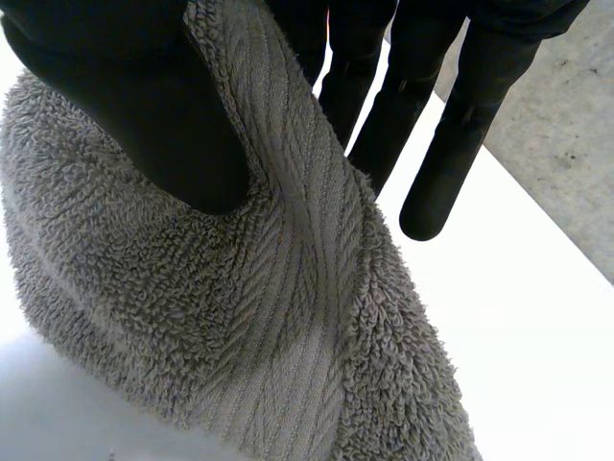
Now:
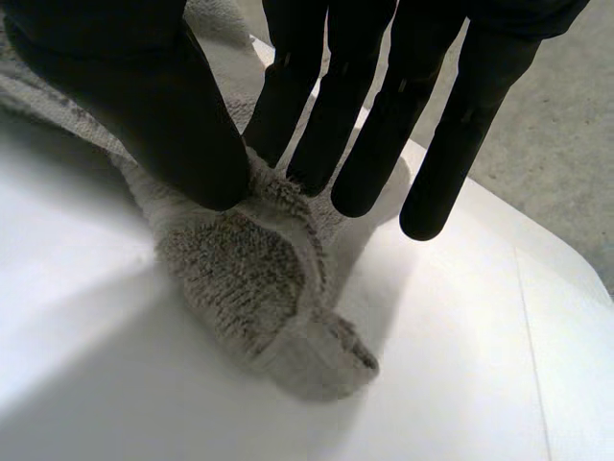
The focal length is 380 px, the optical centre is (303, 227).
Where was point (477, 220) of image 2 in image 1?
out of view
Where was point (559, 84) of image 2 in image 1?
out of view
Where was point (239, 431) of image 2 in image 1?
out of view
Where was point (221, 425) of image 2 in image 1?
out of view
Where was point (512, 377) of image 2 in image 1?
out of view
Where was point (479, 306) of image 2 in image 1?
out of view
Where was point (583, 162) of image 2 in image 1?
out of view
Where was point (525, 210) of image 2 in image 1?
out of view
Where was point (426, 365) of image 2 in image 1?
out of view
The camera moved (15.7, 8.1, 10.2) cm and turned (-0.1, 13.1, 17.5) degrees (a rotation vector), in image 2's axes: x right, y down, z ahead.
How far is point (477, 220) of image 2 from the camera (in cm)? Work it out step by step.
Same point in image 1: out of view, so can't triangulate
Depth ≈ 36.9 cm
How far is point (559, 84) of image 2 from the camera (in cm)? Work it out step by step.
Same point in image 1: out of view, so can't triangulate
Depth ≈ 44.5 cm
